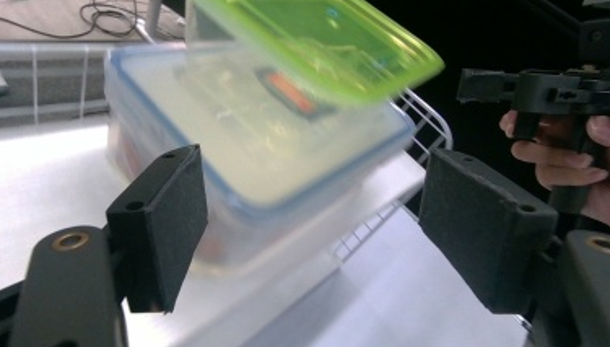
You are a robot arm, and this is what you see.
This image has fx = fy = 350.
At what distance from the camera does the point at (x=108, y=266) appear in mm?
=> 63 millimeters
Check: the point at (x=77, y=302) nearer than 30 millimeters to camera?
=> no
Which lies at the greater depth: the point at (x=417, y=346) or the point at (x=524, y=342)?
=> the point at (x=524, y=342)
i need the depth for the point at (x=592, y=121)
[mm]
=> 250 millimeters
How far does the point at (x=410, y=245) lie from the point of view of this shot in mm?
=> 617 millimeters
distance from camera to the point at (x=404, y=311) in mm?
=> 507 millimeters
